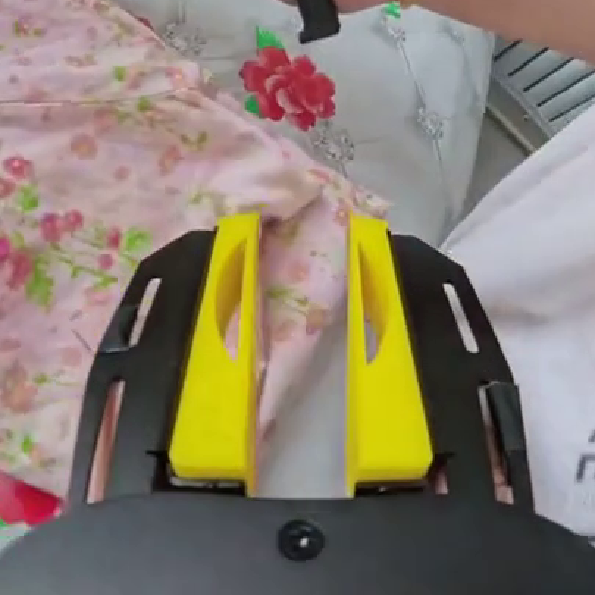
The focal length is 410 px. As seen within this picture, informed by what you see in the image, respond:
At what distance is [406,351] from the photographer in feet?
0.274

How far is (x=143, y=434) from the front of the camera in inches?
2.74

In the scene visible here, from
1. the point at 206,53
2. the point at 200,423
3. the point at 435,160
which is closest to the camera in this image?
the point at 200,423

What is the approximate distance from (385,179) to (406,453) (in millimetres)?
265

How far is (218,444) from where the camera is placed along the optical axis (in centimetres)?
6.9

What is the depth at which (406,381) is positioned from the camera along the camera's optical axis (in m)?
0.079

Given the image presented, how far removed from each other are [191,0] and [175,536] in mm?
318

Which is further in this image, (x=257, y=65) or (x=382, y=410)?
(x=257, y=65)

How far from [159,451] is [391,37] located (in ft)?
1.280

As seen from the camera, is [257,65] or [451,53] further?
[451,53]

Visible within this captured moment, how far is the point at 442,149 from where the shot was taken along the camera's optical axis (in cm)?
34.7

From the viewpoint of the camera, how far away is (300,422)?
243 mm

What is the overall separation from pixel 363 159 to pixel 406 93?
95 millimetres

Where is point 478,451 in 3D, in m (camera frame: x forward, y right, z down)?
(0.068, 0.032, 0.028)

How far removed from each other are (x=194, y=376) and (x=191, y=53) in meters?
0.244

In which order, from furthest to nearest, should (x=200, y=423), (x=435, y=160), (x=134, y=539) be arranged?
(x=435, y=160), (x=200, y=423), (x=134, y=539)

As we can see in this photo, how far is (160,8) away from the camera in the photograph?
0.762ft

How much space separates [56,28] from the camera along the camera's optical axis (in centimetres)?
19.5

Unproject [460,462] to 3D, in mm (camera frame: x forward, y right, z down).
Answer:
(66, 28, 29)

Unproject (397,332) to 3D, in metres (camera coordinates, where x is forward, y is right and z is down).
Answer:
(0.087, 0.021, 0.008)

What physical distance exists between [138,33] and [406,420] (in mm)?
264

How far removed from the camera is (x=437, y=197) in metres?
0.332

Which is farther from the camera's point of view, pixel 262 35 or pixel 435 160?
pixel 435 160
